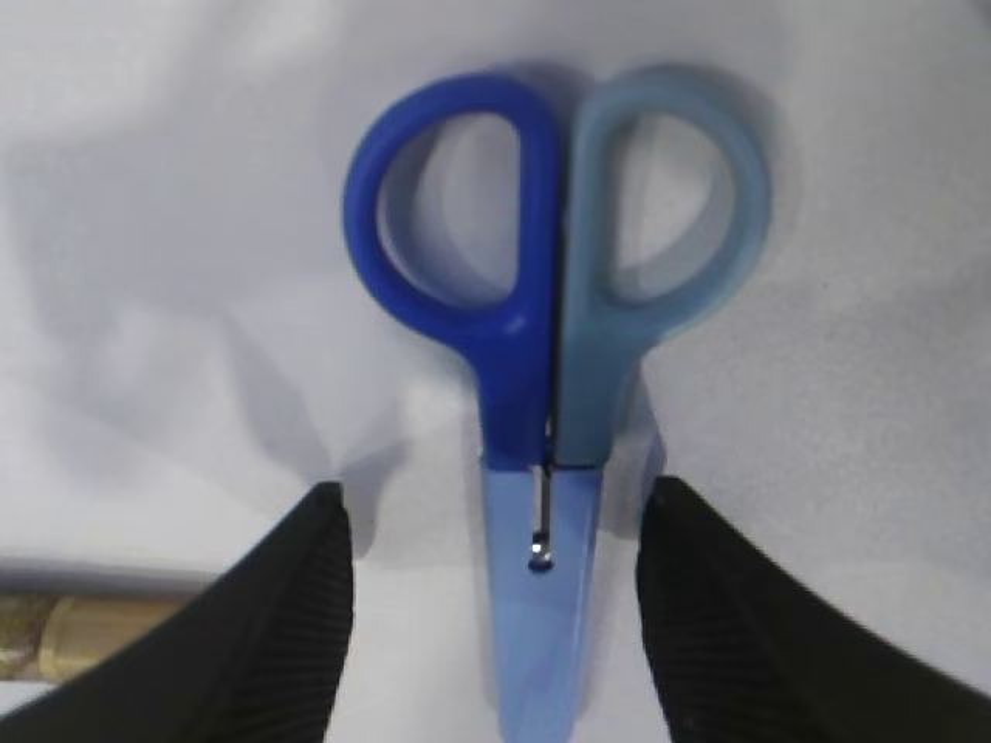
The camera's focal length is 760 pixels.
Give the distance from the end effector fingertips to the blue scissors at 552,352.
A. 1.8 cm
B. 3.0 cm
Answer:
B
